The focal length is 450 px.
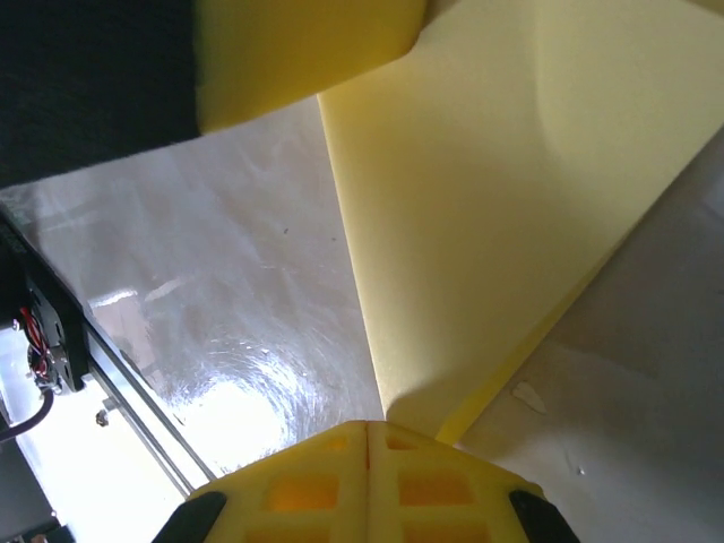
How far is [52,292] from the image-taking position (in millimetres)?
272

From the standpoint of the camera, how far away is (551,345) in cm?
7.3

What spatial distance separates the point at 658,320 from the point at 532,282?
1.8 centimetres

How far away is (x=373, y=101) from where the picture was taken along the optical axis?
0.08m

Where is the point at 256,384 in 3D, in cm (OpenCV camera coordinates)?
(-3.4, 3.5, 14.4)

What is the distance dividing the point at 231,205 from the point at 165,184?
0.04 metres

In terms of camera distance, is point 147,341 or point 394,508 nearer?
point 394,508

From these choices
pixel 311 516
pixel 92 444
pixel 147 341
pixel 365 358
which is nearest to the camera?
pixel 311 516

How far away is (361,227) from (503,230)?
1.23 inches

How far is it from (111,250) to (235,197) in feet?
0.35

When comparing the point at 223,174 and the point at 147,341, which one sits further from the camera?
the point at 147,341

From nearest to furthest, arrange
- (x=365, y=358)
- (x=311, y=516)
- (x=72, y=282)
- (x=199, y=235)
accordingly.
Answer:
1. (x=311, y=516)
2. (x=365, y=358)
3. (x=199, y=235)
4. (x=72, y=282)

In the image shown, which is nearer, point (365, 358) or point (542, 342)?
point (542, 342)

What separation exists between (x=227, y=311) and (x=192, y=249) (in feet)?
0.08

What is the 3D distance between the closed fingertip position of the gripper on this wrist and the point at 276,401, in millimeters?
53

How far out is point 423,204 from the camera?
81mm

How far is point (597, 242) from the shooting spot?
0.06m

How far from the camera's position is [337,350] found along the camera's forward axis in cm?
11.1

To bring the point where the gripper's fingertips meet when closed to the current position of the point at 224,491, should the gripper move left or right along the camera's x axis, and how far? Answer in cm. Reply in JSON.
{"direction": "left", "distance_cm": 2.1}

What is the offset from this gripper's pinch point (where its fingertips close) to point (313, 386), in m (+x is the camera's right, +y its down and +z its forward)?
(-0.014, -0.005, 0.029)

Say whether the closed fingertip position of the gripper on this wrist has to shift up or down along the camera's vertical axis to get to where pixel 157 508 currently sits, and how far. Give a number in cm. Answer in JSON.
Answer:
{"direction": "down", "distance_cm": 11.0}

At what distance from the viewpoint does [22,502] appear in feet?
3.53

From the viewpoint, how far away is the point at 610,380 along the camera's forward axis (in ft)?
0.23

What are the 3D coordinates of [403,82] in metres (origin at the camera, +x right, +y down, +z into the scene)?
(0.007, -0.034, 0.077)

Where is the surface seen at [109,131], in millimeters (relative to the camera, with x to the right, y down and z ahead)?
(-29, -17, 51)

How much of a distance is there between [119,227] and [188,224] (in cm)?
5.9

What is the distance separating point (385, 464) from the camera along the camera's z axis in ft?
0.23
